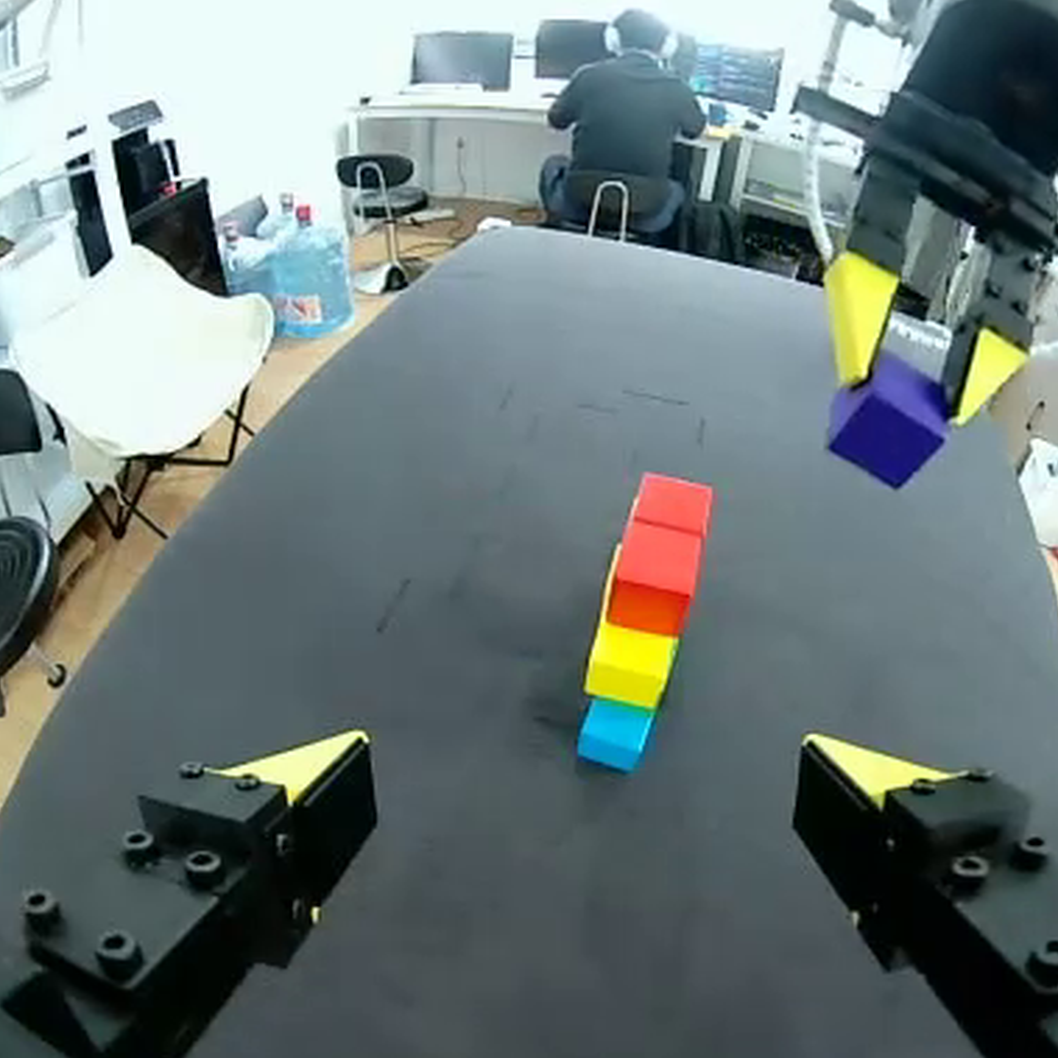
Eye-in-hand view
### The red cube near (657,559) — depth in cm? Tell me briefly.
22.2 centimeters.

### What does the red cube near (657,559) measure across in cm? Tell me briefly.
The red cube near (657,559): about 3.0 centimeters.

### Is it the purple cube near (886,420) or the blue cube near (615,732) that's farther from the camera? Tell me briefly.
Looks like the blue cube.

### Between the red cube near (657,559) and the purple cube near (886,420), how far is it in cm? Tell me briefly.
Estimated: 10.0 centimeters.

